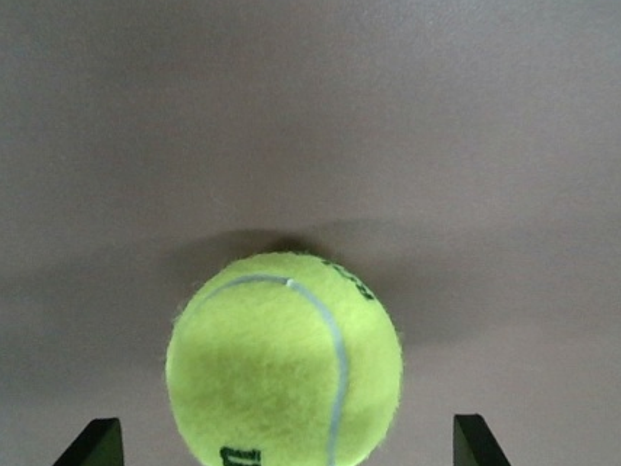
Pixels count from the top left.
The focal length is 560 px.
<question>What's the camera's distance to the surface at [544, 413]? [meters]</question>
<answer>0.218</answer>
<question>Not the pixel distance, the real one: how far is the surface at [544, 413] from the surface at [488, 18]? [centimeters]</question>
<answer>15.1</answer>
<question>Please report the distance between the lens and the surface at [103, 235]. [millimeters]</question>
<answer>180</answer>
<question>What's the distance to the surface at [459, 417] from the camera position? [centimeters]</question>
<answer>14.5</answer>
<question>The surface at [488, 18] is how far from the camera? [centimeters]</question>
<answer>15.6</answer>
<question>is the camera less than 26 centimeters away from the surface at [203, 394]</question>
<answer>Yes</answer>
